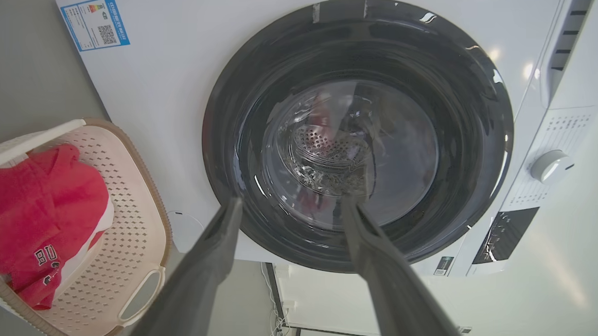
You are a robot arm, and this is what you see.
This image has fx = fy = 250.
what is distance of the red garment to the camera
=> 10.9 inches
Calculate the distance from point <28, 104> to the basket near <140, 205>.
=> 8.7 inches
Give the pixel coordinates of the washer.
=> <172, 67>
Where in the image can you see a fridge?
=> No fridge visible
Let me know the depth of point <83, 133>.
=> 13.4 inches
